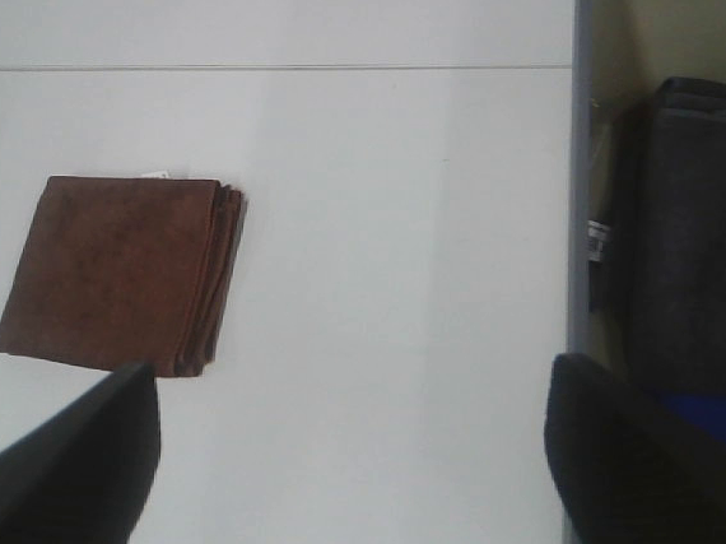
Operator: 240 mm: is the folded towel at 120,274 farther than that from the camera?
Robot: yes
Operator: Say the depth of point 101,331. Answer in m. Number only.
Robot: 0.470
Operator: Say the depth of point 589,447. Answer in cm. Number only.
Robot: 10.6
